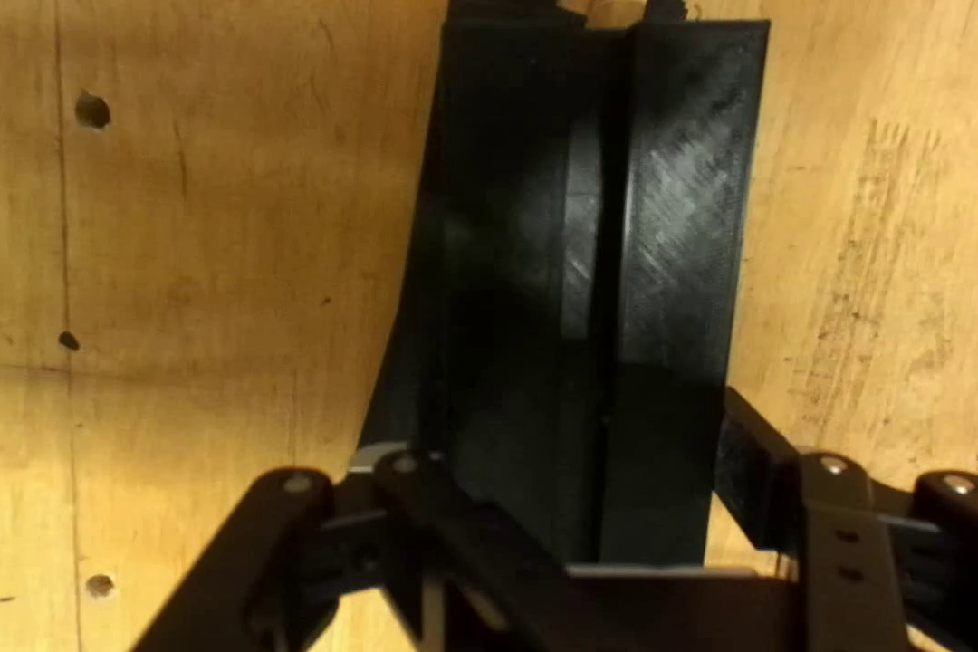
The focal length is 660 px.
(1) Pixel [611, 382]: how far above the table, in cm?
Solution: 6.5
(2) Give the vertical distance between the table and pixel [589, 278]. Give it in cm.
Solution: 6.0
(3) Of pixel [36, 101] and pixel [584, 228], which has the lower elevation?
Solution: pixel [36, 101]
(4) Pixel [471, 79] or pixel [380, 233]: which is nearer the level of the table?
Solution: pixel [380, 233]
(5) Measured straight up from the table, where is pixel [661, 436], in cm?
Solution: 6.6
